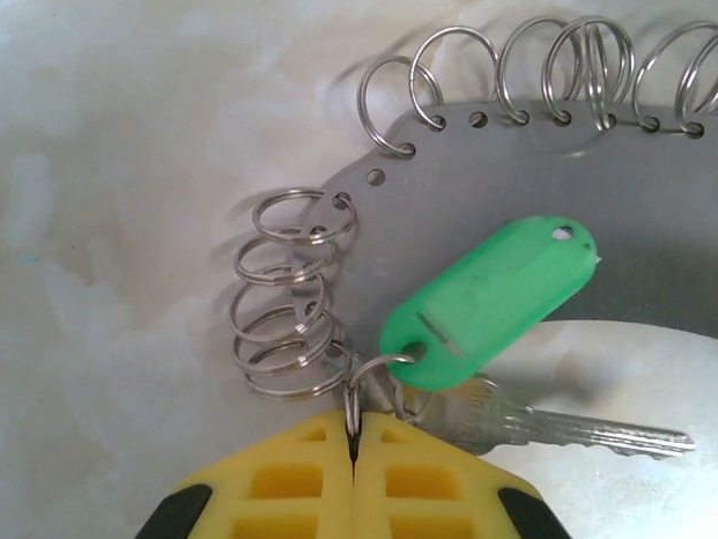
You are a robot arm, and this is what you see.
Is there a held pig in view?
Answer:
no
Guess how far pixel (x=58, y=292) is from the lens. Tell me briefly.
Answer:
The depth of pixel (x=58, y=292) is 113 millimetres.
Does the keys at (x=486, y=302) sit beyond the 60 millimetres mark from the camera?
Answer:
yes
